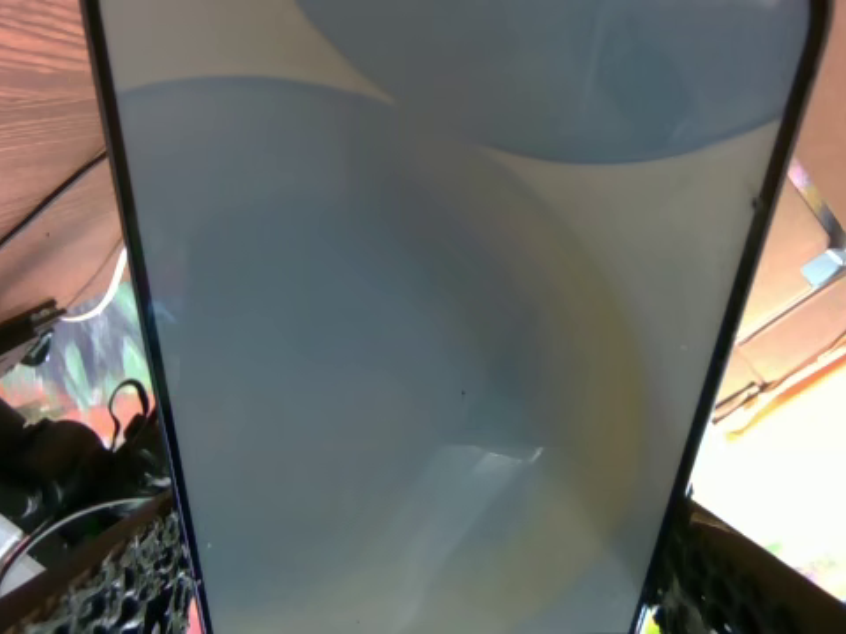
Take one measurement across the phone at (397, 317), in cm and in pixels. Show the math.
Physical size ≈ 7.4 cm
Opposite edges: (141, 317), (737, 317)
Size in pixels = 737 - 141 = 596 px
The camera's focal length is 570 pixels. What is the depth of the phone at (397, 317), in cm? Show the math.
Depth = focal length · physical size / size in pixels = 570 · 7.4 / 596 = 7.1 cm
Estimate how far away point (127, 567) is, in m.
0.071
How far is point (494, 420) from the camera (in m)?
0.077
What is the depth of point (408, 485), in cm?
8.1
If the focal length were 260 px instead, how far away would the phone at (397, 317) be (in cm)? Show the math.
Depth = focal length · physical size / size in pixels = 260 · 7.4 / 596 = 3.2 cm
